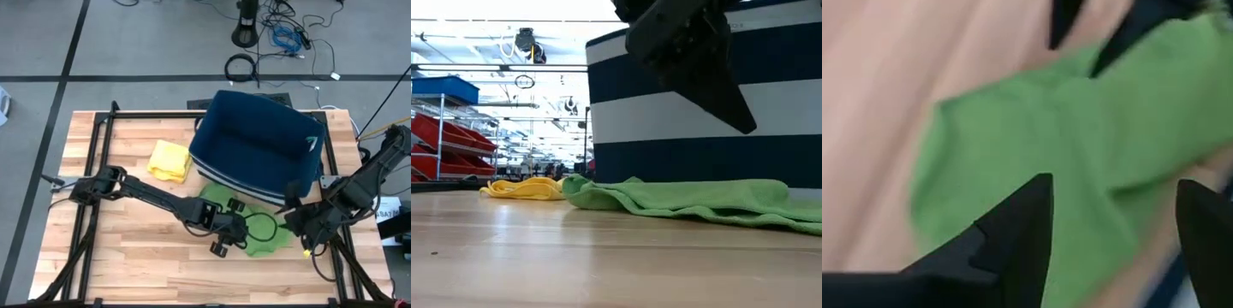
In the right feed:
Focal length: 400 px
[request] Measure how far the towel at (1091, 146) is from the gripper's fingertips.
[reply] about 20.9 centimeters
